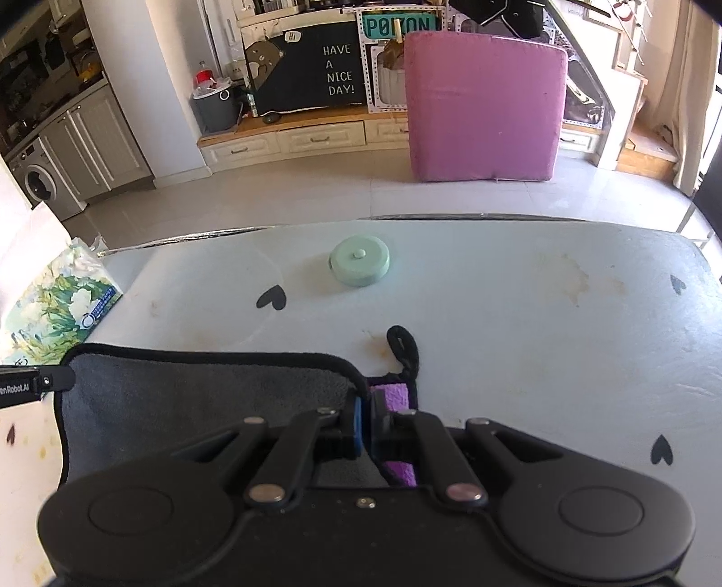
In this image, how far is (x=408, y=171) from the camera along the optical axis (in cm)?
157.4

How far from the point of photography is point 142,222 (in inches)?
64.44

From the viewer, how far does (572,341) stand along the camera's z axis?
0.23 m

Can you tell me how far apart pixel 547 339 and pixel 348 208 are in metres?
1.33

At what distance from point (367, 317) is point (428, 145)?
53.42 inches

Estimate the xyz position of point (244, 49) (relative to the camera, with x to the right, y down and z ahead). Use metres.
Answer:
(-0.634, -1.352, 1.238)

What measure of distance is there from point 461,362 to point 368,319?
7.7 cm

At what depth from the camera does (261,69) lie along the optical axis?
1341mm

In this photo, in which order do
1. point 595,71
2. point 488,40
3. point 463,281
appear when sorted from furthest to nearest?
point 595,71 → point 488,40 → point 463,281

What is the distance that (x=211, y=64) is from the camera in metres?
1.46

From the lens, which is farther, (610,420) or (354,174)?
(354,174)

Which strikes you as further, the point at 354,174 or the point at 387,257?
the point at 354,174

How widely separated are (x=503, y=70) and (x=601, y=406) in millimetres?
1447

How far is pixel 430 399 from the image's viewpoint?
21.9 cm

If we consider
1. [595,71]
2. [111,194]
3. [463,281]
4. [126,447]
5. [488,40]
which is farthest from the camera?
[111,194]

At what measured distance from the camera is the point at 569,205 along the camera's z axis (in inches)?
55.03

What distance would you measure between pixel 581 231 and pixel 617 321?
110 millimetres

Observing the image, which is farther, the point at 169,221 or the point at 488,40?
the point at 169,221

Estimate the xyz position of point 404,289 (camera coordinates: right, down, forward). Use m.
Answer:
(0.029, -0.019, 0.271)

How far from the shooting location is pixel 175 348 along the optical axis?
259 mm

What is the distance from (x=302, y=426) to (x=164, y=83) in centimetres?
201.9

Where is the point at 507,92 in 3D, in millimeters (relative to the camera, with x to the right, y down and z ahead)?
(605, -959, 1135)

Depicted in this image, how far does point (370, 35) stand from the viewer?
1.14 meters
